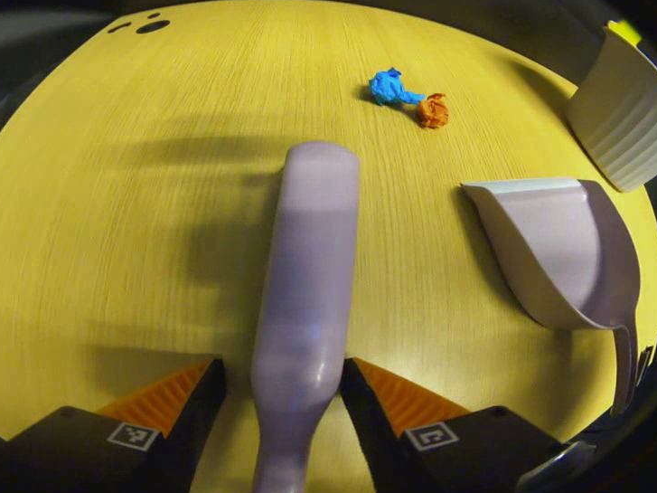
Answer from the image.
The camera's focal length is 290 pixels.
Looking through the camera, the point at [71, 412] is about 5.2 centimetres away.
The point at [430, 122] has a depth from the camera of 21.2 centimetres.
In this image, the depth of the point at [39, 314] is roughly 11.5 centimetres.
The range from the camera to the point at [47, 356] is 10.7 centimetres.
